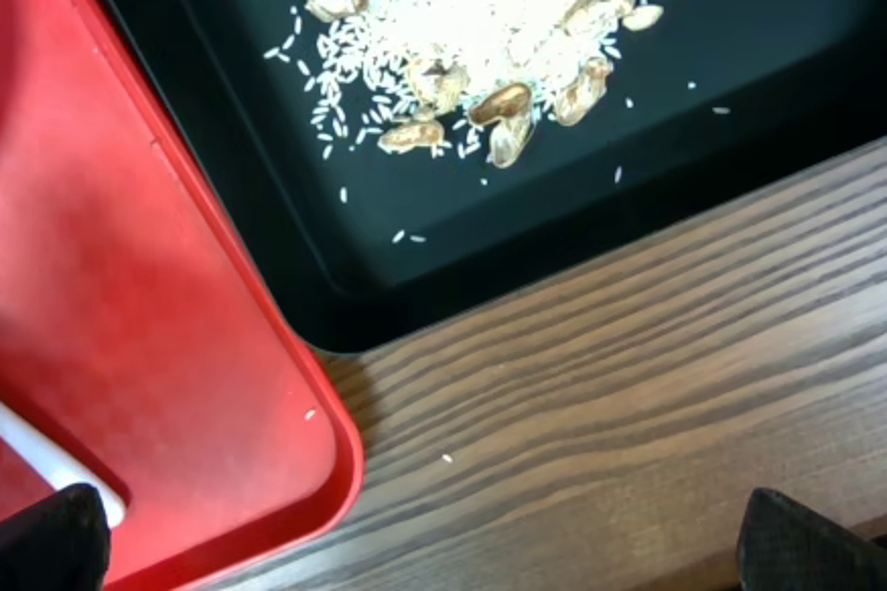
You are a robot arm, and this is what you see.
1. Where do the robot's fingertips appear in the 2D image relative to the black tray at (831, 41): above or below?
below
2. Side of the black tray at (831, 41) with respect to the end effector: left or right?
right
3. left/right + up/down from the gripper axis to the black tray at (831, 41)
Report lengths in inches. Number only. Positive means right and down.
(6.0, -2.0)
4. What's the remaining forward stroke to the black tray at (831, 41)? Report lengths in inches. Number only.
7.4
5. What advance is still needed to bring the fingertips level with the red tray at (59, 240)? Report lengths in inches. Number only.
7.7
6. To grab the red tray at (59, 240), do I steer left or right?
left
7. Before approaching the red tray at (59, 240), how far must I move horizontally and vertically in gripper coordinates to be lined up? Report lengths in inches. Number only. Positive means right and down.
(-6.3, 1.4)
